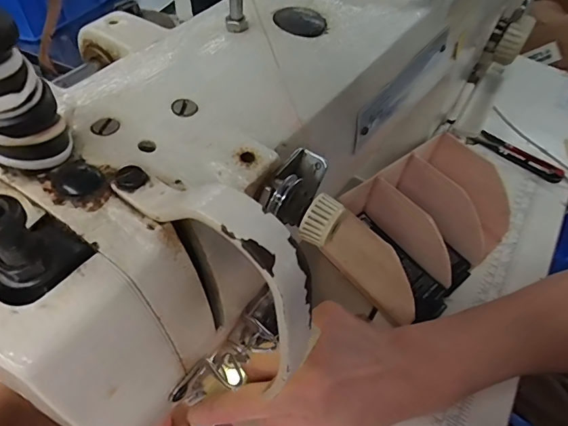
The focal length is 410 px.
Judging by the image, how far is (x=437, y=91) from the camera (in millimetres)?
348

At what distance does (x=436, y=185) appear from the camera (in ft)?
1.174

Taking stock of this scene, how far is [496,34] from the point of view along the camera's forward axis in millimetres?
379

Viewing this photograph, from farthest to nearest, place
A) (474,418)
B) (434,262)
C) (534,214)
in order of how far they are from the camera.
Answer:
1. (534,214)
2. (434,262)
3. (474,418)

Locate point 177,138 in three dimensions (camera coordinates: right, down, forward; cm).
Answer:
(-3.1, -2.2, 11.9)

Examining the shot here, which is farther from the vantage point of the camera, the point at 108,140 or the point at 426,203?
the point at 426,203

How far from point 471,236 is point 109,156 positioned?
338 mm

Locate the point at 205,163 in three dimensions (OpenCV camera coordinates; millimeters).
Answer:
(-22, -14, 115)

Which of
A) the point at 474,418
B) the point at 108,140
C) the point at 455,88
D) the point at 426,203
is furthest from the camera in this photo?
the point at 455,88

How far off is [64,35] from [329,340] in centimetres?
115.0

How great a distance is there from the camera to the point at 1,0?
94.7 cm

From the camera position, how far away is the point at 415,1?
0.186 metres

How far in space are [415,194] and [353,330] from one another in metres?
0.163

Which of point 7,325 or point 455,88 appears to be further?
point 455,88

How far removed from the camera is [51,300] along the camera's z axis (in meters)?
0.091

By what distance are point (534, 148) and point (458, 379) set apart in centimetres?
34.3

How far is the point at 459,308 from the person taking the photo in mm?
348

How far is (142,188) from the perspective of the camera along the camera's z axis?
0.339 ft

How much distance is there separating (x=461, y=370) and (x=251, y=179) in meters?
0.229

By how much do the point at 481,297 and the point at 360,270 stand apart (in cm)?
11.4

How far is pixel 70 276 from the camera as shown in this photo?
9.4 cm

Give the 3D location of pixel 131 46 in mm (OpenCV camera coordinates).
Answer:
(-56, -61, 152)

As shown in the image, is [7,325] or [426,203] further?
[426,203]
